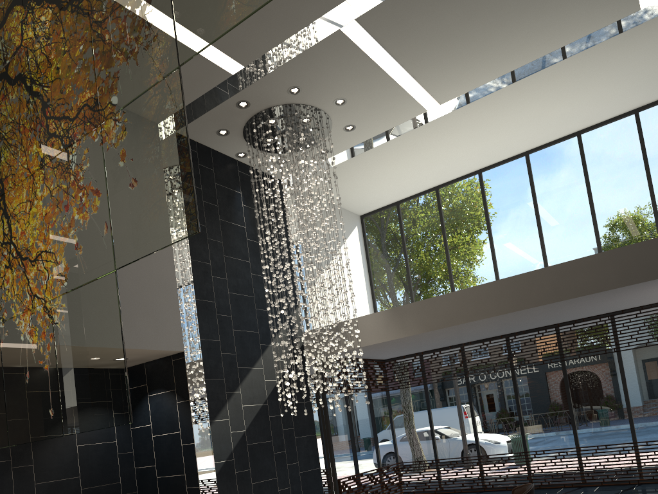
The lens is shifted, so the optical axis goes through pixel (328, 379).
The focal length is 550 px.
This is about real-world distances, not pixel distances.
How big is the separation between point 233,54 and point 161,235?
556cm

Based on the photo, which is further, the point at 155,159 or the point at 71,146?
the point at 71,146

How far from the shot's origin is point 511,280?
773cm

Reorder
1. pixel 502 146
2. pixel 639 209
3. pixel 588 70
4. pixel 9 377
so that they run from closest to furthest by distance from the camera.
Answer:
pixel 9 377 → pixel 588 70 → pixel 639 209 → pixel 502 146

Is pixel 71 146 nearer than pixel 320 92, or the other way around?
pixel 71 146

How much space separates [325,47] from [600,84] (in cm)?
430

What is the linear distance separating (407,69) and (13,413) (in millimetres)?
6635

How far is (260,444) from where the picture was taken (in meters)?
8.15

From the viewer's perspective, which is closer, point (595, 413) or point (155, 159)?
point (155, 159)

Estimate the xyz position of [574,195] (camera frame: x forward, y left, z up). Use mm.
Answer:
(9426, -4170, 3134)

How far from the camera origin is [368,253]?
38.5 ft

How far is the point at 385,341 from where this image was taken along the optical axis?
8870 millimetres

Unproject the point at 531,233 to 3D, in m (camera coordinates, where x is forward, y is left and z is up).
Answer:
(9.83, -3.59, 2.60)

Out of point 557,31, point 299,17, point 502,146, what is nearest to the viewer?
point 299,17

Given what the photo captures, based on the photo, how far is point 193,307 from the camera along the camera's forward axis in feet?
24.6

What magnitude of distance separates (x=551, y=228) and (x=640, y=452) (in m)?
4.02

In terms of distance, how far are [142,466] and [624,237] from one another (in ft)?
27.2

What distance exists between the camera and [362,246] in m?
11.7

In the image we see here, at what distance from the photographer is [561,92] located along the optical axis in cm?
812

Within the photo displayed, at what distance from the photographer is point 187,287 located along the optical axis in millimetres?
7472

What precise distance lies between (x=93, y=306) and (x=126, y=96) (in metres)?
0.77

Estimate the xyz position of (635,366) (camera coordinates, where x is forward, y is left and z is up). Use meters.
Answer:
(8.92, -4.93, 0.22)

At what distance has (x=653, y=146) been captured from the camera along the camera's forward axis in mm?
8757
